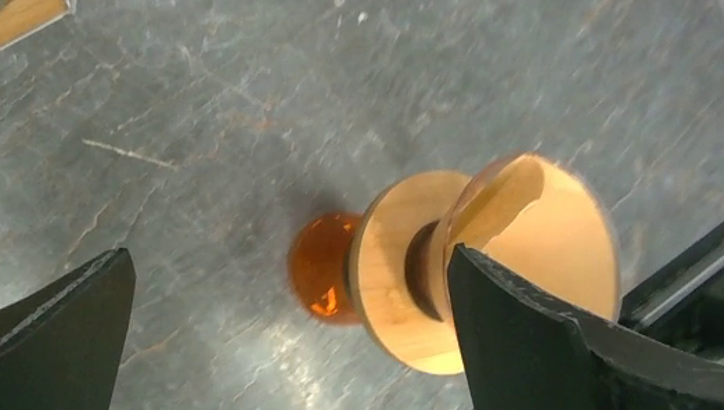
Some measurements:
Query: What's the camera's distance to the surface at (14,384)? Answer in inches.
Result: It's 3 in away.
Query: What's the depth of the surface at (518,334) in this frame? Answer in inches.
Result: Roughly 4 in from the viewpoint.
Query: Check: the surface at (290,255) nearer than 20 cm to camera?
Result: nope
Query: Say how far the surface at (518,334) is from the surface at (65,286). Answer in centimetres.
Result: That's roughly 8 cm.
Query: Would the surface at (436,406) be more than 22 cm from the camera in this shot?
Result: yep
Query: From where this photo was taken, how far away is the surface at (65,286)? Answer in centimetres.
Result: The surface at (65,286) sits about 11 cm away.
